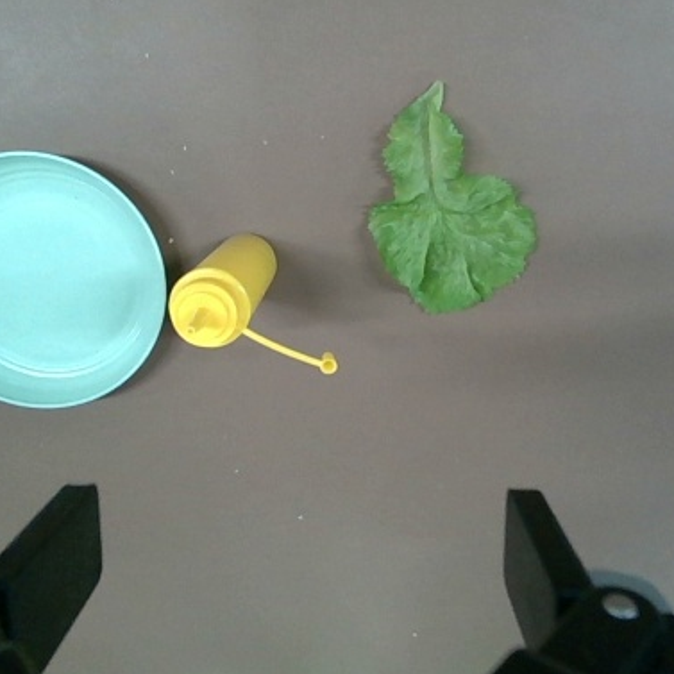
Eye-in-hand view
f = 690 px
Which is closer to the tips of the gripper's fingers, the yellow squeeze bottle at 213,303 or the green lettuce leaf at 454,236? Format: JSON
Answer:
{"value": "yellow squeeze bottle"}
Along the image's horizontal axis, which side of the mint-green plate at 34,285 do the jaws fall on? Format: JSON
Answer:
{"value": "right"}
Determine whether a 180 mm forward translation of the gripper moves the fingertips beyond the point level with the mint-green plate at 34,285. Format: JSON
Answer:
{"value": false}
